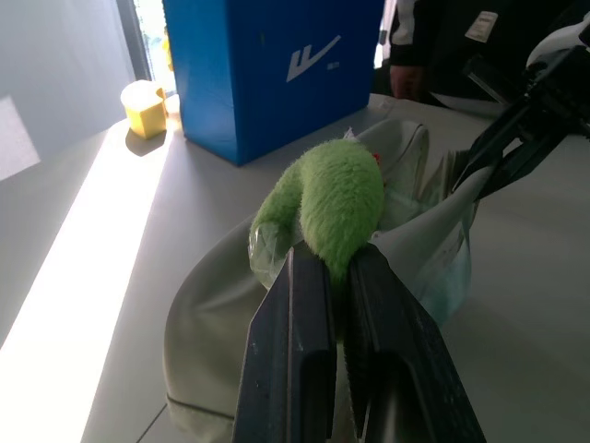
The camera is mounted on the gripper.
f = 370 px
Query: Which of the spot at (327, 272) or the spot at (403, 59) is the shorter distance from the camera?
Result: The spot at (327, 272)
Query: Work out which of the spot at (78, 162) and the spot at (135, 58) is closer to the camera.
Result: The spot at (78, 162)
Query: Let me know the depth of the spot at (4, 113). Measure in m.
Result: Approximately 0.650 meters
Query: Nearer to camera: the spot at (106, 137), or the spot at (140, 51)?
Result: The spot at (106, 137)
